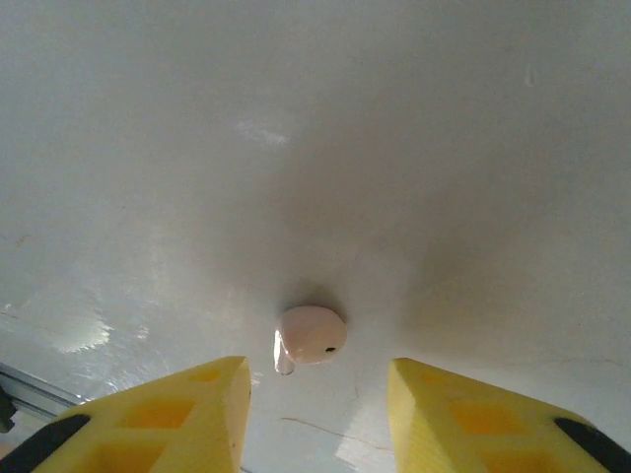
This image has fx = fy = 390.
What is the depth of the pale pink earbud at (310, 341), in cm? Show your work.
Real size: about 1.4 cm
Edge pixels: (310, 306), (310, 363)
Apparent size = 363 - 306 = 57 px
Distance = focal length * real size / apparent size = 390 * 1.4 / 57 = 9.6 cm
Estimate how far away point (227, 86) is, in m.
0.072
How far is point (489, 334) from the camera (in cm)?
8.8
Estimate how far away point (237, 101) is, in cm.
7.3
